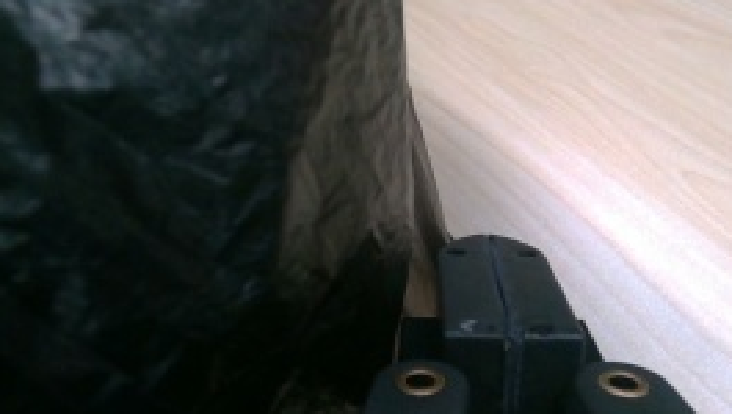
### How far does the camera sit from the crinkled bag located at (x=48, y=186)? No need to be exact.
It's 0.05m away.

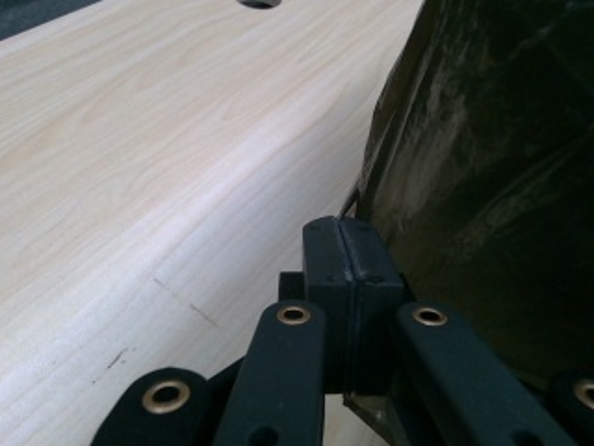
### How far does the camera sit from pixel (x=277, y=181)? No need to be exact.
It's 0.28m away.

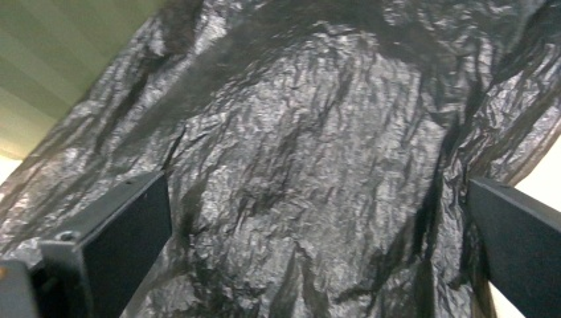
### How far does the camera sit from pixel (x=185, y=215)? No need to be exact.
It's 0.10m away.

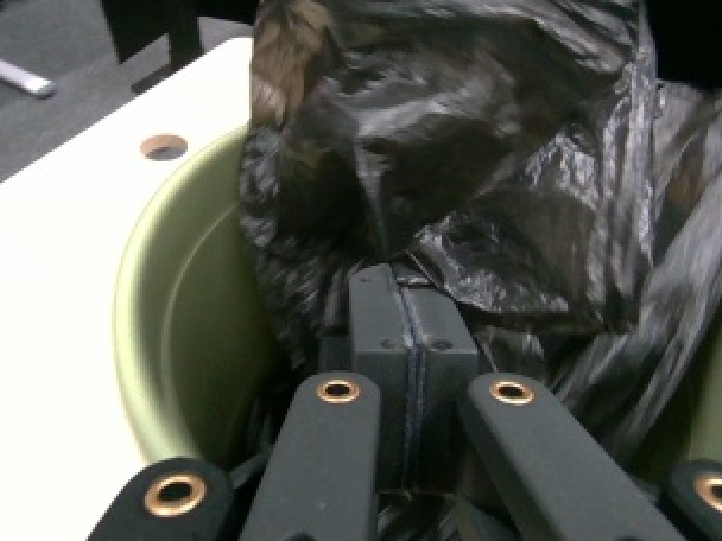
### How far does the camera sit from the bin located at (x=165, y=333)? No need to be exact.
It's 0.18m away.

